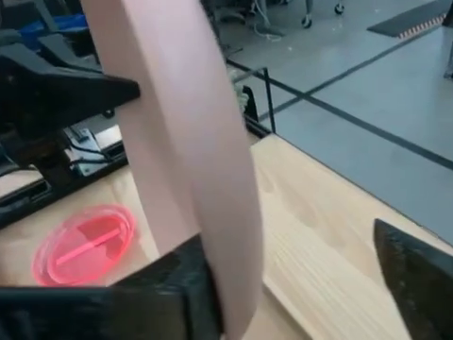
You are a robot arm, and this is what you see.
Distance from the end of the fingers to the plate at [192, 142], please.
about 53 mm
